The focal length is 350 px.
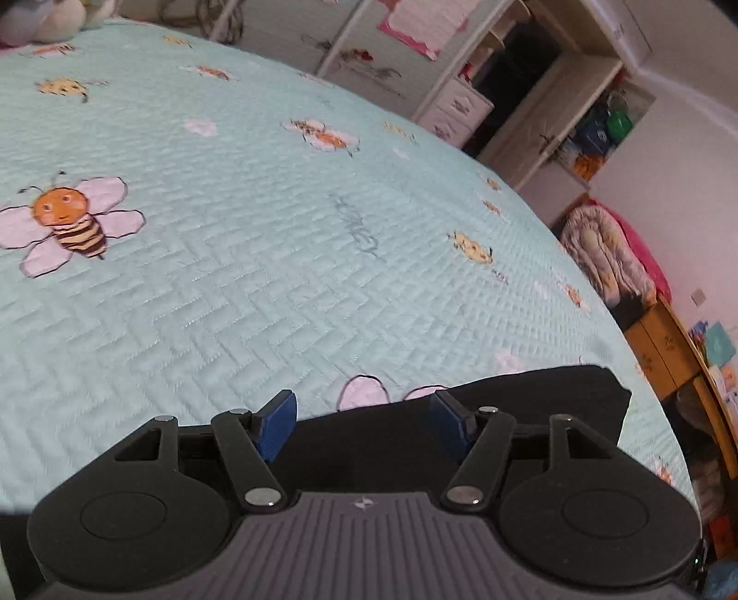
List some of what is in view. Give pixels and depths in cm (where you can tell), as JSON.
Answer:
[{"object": "black garment", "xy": [531, 406], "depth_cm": 34.1}, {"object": "pale green bee-print bedspread", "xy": [277, 259], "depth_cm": 28.6}, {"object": "wooden cabinet", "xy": [669, 346]}]

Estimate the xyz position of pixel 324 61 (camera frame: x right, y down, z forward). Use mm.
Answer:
(-216, -1471, 1590)

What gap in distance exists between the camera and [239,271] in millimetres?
252

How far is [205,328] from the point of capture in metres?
0.205

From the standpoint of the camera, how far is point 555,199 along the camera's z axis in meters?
2.368

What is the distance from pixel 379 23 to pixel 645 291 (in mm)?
2017

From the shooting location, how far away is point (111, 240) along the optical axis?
0.199m

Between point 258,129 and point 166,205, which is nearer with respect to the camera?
point 166,205

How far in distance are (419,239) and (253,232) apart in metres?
0.253

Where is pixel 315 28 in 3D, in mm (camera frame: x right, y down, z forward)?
(-263, -1619, 1428)

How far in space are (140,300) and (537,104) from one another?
11.326 feet

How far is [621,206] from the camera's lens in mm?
1873

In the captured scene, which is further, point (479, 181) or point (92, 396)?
point (479, 181)

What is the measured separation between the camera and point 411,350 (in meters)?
0.303

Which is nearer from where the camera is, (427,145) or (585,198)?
(427,145)

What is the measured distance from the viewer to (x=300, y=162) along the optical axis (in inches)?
17.17

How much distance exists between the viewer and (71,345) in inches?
5.63

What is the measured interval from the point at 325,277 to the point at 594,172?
2.808 meters
